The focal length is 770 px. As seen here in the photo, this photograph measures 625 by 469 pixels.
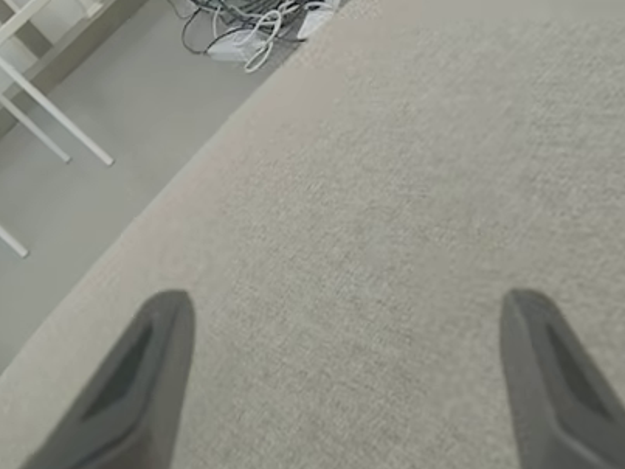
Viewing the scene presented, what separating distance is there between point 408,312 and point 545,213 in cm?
5.2

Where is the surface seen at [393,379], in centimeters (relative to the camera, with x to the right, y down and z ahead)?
(2.3, 4.2, 22.2)

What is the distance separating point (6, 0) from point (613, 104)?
2.95m

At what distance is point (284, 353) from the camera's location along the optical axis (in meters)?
0.27

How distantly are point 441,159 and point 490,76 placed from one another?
52 millimetres

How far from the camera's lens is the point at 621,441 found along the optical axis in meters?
0.08

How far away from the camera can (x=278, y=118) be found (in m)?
0.46

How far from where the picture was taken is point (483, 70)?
0.33 meters

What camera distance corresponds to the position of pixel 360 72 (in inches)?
16.70

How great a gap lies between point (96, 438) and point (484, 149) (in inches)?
8.82

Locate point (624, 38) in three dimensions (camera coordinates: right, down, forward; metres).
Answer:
(0.114, -0.072, 0.277)

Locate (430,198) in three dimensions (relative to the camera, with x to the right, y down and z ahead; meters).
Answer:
(0.043, -0.013, 0.279)

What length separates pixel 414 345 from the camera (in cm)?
22.6

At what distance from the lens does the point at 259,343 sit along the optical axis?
0.28 metres

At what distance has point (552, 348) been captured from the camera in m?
0.09

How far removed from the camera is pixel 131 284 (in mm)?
407
